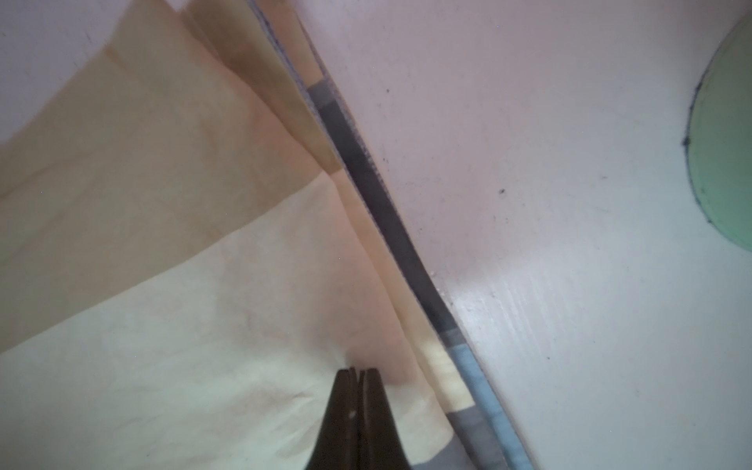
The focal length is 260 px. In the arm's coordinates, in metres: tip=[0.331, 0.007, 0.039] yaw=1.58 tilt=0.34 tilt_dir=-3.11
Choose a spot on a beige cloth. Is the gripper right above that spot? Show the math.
Beige cloth: pixel (197, 279)
Where the gripper would land: (366, 357)
Gap right in the image ~ -0.068 m
Gap up in the image ~ 0.032 m
Image right, in the arm's axes = (cos(yaw), sin(yaw)) = (cos(1.58), sin(1.58)) = (-0.009, 1.000)
Image up, in the arm's axes = (-sin(yaw), cos(yaw)) = (-1.000, -0.009)
Move = gap right * image right + gap up * image up = -0.068 * (-0.009, 1.000) + 0.032 * (-1.000, -0.009) = (-0.031, -0.068) m
Goal = tip + move = (0.331, 0.007) + (-0.031, -0.068) = (0.300, -0.061) m
Length of the move = sqrt((-0.031)**2 + (-0.068)**2) = 0.075 m
Lined up (within 0.02 m)? 0.075 >= 0.02, so no
